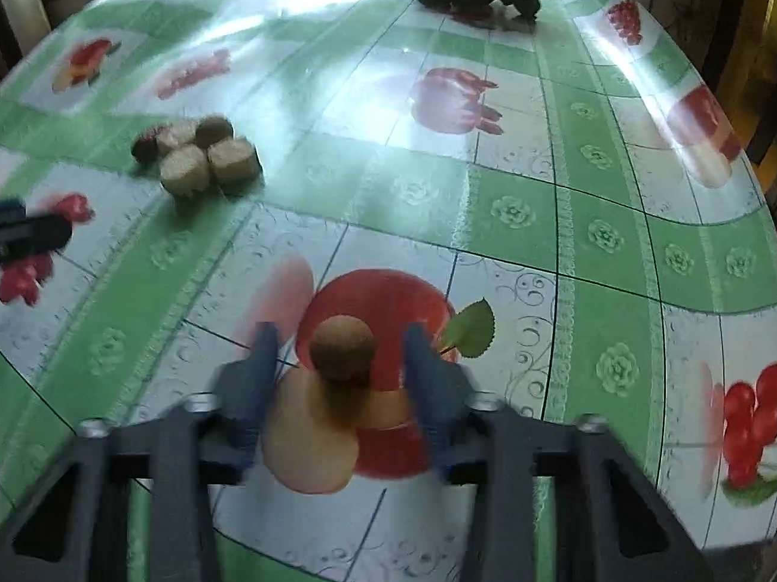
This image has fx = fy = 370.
> Does dragging the pale cut fruit chunk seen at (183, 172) rightward take it away from the middle of the image?
no
> If the pale cut fruit chunk and the brown fruit seen at (343, 344) swapped places, would the pale cut fruit chunk end up closer to the camera than it is now?
yes
> A box must be placed so both the pale cut fruit chunk and the brown fruit seen at (343, 344) are to its left in the image. Which one should it sit just beside, the pale cut fruit chunk or the brown fruit seen at (343, 344)?
the brown fruit
> Does the brown fruit seen at (343, 344) fall short of being as far from the camera as the pale cut fruit chunk?
yes
> If the photo were rotated 90 degrees clockwise, which would be further right: the pale cut fruit chunk or the brown fruit seen at (343, 344)?
the pale cut fruit chunk
